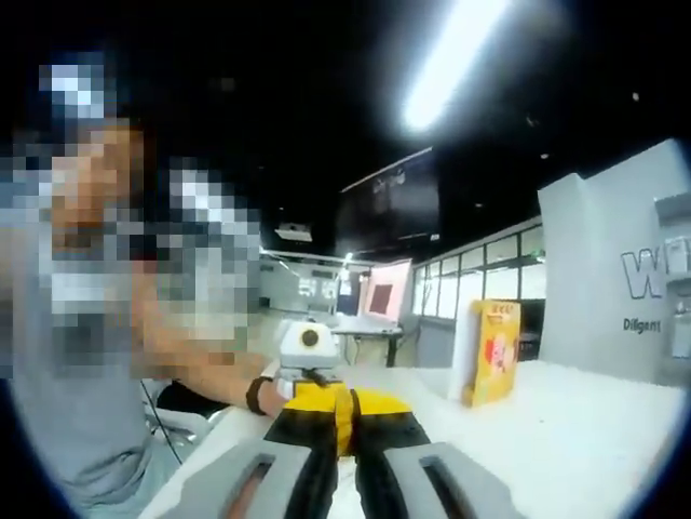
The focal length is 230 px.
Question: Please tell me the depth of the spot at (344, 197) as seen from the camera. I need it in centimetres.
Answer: 107

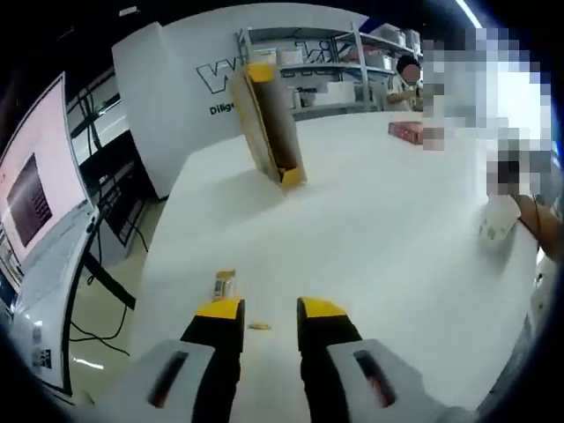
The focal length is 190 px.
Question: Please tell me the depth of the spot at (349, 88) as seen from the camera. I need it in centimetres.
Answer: 202

